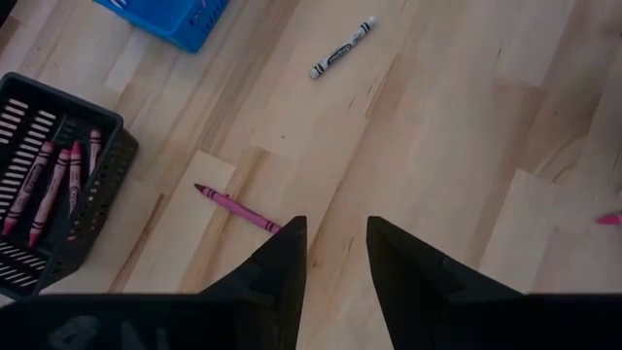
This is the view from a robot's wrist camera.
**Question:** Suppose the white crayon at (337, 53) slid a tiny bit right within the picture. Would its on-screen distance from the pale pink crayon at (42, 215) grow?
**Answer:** Yes.

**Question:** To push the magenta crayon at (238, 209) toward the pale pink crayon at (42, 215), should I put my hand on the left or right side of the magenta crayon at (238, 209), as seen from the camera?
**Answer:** Right.

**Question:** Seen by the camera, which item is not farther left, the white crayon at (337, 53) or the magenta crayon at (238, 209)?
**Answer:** The white crayon.

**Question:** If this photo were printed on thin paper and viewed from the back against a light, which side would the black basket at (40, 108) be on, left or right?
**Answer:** Right.

